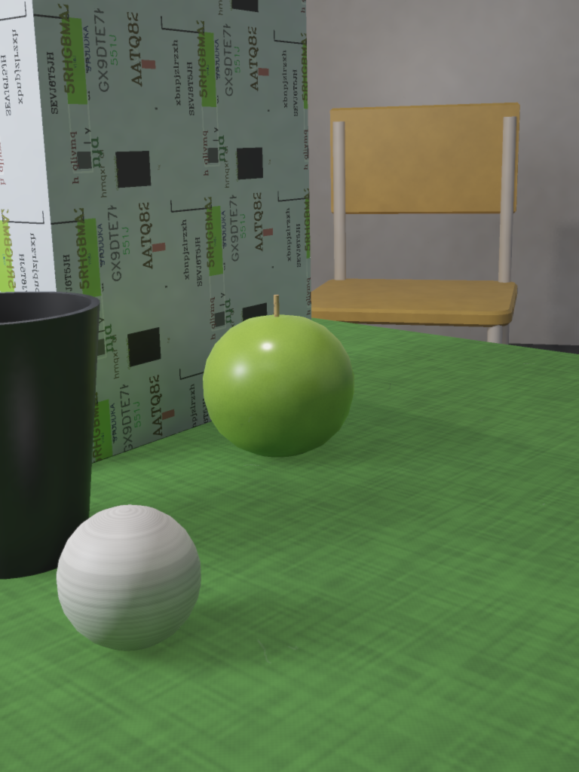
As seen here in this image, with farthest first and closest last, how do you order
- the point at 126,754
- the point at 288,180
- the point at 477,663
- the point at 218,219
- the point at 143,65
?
1. the point at 288,180
2. the point at 218,219
3. the point at 143,65
4. the point at 477,663
5. the point at 126,754

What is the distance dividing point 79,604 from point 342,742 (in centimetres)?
8.3

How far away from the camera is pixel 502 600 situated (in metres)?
0.313

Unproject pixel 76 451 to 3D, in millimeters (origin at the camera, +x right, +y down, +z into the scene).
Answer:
(-75, 23, 338)

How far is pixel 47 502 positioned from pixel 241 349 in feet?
0.430

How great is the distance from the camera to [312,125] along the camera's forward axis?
370.3 cm

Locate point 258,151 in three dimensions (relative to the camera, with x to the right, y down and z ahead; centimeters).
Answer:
(-1.7, -12.8, 52.1)

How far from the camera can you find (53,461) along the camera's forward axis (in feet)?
1.083

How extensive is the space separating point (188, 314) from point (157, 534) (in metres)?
0.234

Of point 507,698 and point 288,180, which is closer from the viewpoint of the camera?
point 507,698

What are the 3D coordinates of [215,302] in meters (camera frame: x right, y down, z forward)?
(-0.040, -0.044, 0.510)

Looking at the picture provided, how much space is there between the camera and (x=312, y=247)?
150.45 inches

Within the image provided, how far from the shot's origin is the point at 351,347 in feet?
2.290

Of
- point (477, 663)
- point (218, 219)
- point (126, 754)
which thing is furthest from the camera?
point (218, 219)

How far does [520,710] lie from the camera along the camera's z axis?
25.3cm

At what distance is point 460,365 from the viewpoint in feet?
2.090

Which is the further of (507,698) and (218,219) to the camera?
(218,219)

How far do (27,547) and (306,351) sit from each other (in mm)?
156

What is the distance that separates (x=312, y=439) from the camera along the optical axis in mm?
440

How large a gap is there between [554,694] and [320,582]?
0.308 feet

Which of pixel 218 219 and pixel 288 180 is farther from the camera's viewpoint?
pixel 288 180

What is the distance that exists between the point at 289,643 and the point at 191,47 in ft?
1.013

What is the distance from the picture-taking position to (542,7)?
339.4 cm
